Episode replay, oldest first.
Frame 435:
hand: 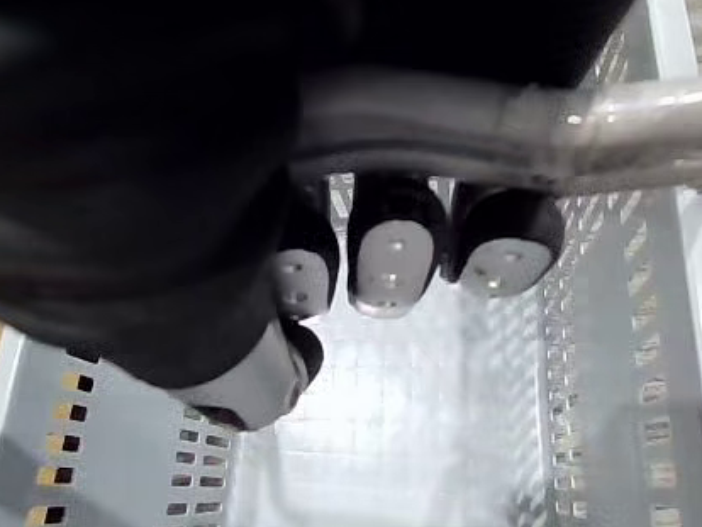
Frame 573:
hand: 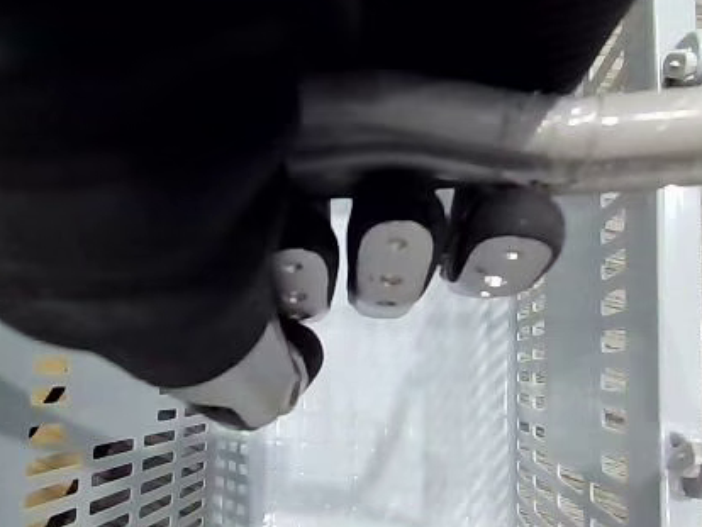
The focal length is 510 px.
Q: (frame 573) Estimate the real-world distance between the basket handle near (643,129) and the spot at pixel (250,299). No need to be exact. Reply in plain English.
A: roughly 6 cm
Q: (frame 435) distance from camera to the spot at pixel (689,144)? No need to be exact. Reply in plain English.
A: About 8 cm from the camera.
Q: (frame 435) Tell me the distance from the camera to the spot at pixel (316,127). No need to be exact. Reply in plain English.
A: 7 cm or so.
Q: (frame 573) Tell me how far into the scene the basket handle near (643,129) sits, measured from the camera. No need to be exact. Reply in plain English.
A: 7 cm.
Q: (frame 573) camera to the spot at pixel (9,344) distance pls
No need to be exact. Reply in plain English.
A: It's 22 cm away.
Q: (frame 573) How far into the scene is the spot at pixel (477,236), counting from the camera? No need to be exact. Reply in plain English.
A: Its depth is about 9 cm.
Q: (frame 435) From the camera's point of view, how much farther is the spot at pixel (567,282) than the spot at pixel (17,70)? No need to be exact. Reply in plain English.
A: Approximately 26 cm.
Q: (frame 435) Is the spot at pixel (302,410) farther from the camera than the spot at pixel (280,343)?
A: Yep.
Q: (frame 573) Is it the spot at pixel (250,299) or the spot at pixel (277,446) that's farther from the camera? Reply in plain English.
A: The spot at pixel (277,446) is the farther one.
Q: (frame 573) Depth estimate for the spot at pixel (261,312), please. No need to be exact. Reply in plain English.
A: Close to 8 cm.
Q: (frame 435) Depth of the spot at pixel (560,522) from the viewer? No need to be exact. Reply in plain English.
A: About 30 cm from the camera.
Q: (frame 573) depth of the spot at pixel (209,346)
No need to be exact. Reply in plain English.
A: I'd estimate 7 cm.
